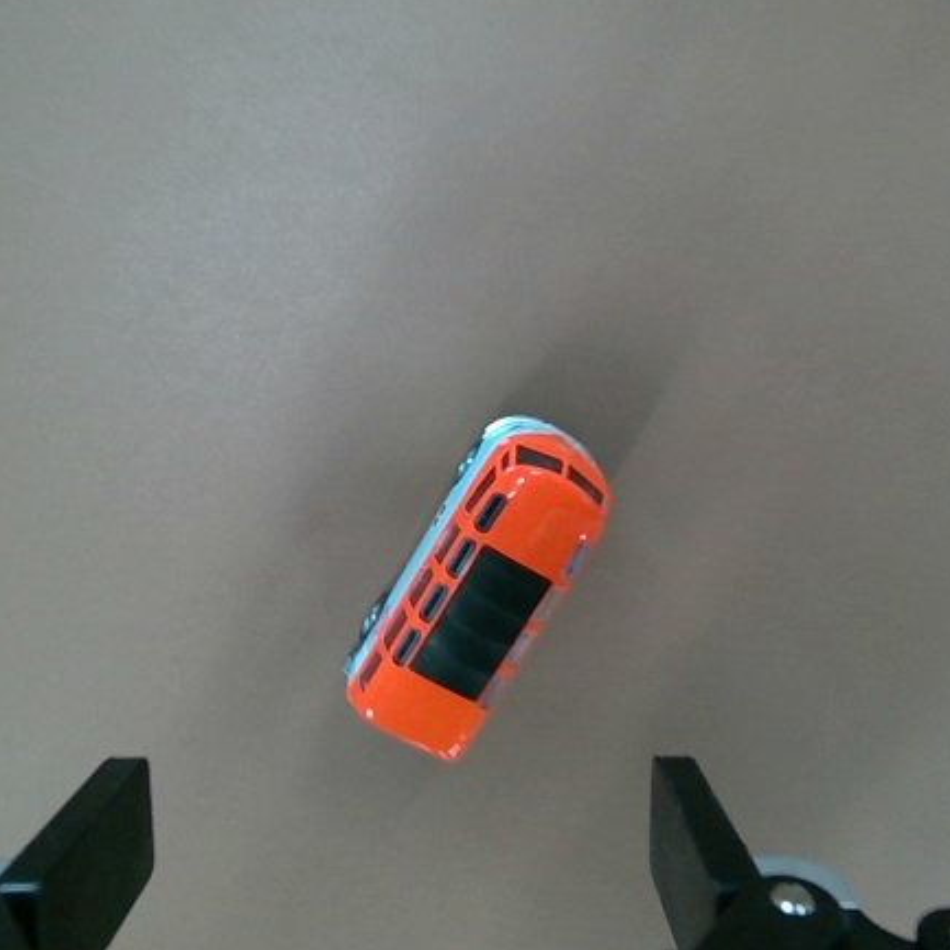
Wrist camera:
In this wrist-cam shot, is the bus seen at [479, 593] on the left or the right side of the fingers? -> Right.
